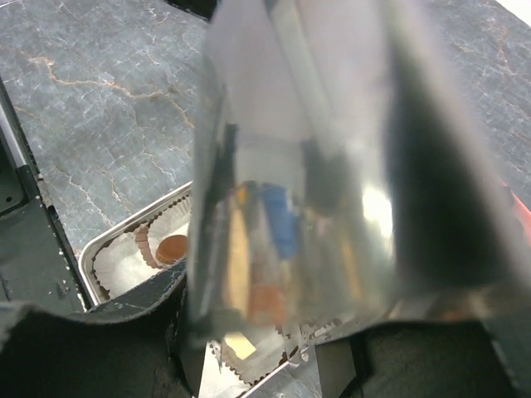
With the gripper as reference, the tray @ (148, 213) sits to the left.
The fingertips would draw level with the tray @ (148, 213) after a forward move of 11 cm.
